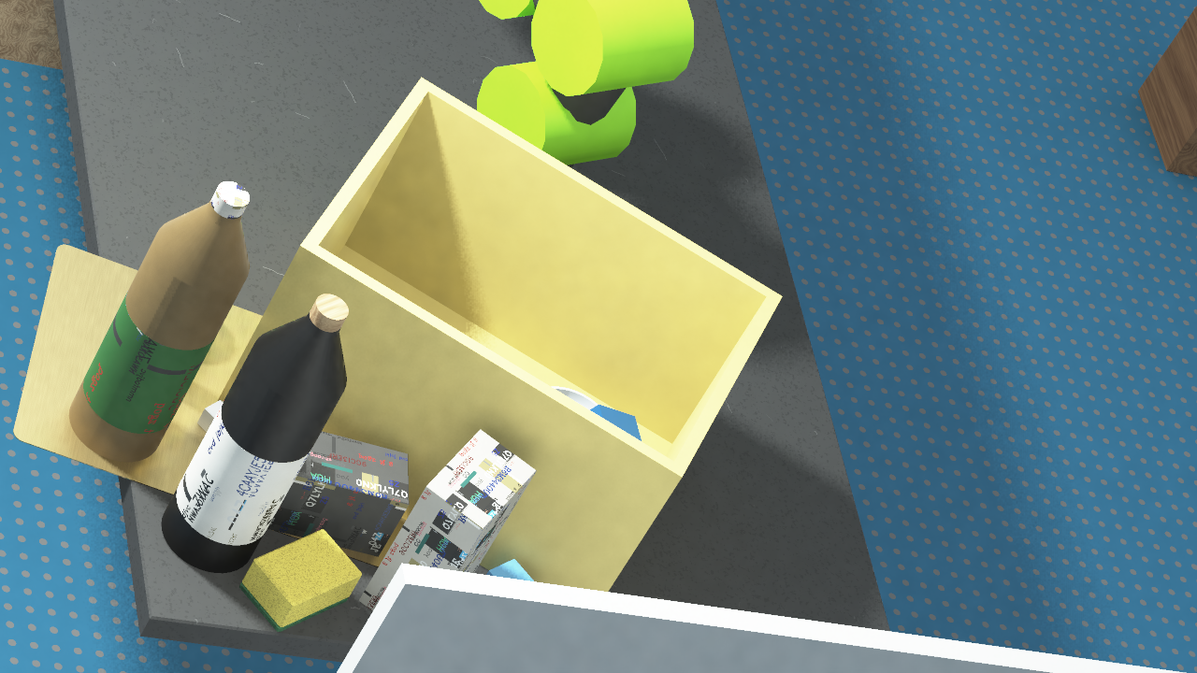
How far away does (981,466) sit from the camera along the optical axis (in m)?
6.025

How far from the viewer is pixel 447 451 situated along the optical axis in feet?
13.402

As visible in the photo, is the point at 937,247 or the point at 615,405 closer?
the point at 615,405

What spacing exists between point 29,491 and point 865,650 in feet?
6.353

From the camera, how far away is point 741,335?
4.264 metres

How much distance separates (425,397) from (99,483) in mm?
1353

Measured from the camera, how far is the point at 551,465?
405.2 cm

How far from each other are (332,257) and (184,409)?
0.229m

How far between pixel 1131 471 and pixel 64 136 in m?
1.544

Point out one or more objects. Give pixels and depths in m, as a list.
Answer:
- box (347,494): 4.039 m

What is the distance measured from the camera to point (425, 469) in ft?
13.470

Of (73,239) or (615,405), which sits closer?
(615,405)

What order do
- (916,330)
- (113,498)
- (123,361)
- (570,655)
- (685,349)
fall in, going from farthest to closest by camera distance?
(916,330), (113,498), (685,349), (123,361), (570,655)

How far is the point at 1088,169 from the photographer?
658.6cm

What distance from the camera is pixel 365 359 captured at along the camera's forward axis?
13.308 ft

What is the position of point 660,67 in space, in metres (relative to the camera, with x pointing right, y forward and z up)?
(0.059, 4.279, 0.257)

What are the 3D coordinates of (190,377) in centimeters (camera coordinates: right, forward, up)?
(-36.4, 399.5, -3.6)

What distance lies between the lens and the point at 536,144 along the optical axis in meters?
4.313
